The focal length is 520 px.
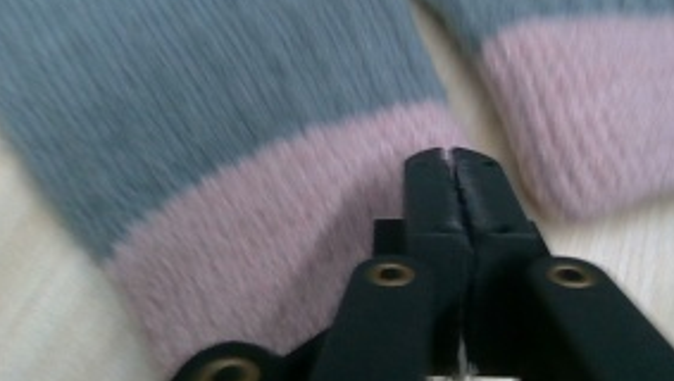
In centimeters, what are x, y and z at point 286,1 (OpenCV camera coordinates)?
(-1.4, -5.3, 14.5)

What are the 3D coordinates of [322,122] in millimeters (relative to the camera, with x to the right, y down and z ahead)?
(-3, -16, 120)

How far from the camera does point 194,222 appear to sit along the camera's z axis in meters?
0.12

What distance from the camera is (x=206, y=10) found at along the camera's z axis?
0.14m

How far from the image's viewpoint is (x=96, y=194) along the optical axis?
0.13 m

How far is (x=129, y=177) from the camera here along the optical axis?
0.423ft

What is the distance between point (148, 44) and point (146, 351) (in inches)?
3.02

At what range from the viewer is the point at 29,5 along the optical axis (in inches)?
5.65

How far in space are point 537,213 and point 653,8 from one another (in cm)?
8.4

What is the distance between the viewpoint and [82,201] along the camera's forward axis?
0.13 meters

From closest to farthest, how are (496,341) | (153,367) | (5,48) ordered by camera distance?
(496,341), (153,367), (5,48)

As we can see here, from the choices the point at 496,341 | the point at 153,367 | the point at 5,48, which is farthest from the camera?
the point at 5,48

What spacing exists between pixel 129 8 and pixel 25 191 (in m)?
0.06

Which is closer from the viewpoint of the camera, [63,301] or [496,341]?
[496,341]

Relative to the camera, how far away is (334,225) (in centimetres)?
10.7

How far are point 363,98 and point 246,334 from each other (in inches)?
2.33

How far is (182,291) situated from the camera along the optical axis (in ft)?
0.39

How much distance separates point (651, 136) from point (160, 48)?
0.13m

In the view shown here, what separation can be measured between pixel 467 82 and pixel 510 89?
1.9 centimetres

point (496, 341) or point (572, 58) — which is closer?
point (496, 341)

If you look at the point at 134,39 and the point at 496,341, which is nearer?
the point at 496,341

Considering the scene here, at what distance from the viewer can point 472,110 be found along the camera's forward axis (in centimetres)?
14.0

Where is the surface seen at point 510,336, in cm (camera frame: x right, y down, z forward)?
(2.6, 2.2, 7.6)
